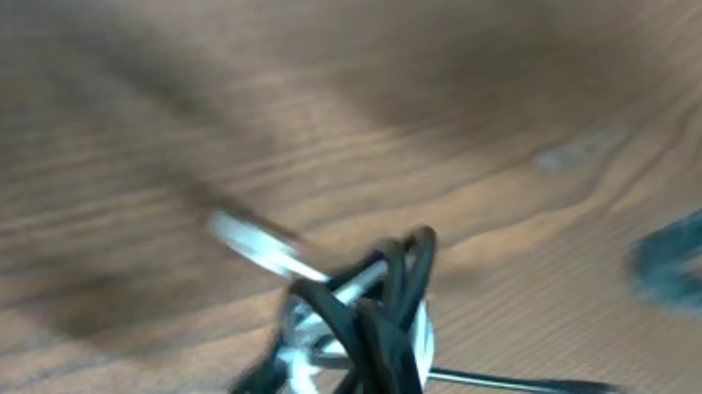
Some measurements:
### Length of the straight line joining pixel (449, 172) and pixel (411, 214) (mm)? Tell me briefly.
About 35 millimeters, straight-line.

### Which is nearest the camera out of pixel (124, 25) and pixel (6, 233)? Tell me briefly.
Pixel (6, 233) is nearer the lens.

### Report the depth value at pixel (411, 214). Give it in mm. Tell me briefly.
That's 315 millimeters.

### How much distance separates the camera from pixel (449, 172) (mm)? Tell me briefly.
It's 331 millimeters away.

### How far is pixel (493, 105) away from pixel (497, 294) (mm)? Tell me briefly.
About 110 millimeters, straight-line.

